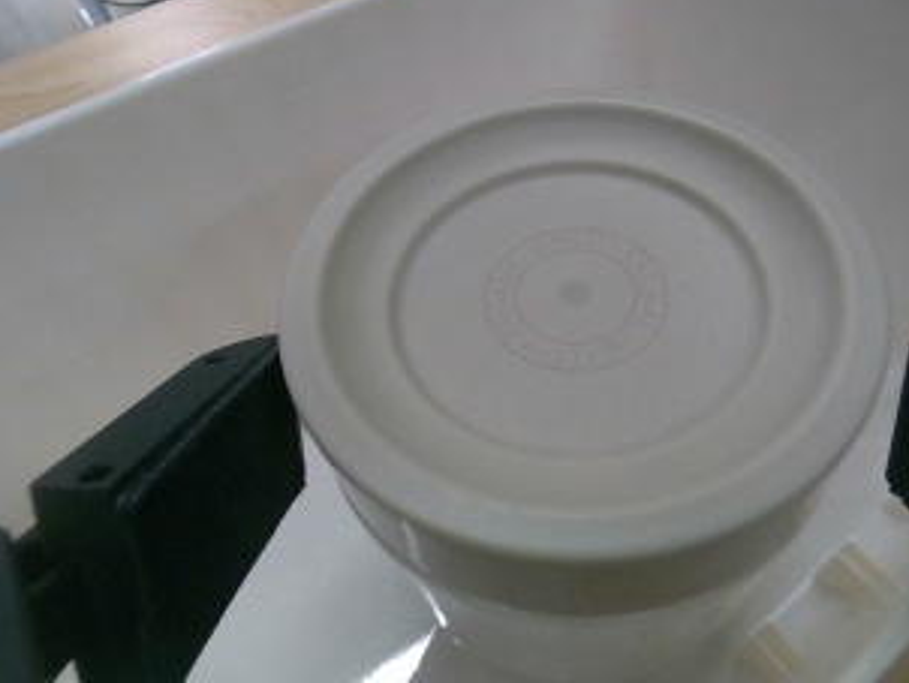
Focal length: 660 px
- Assuming grippers parked at each side edge of the image and the closer one picks things up, will the left gripper pick up the white tray at 100,227? Return JSON.
- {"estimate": "yes"}
- Which way should I slide the picture under the crop box to centre the white tray at 100,227, left or right? Return JSON.
- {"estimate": "right"}
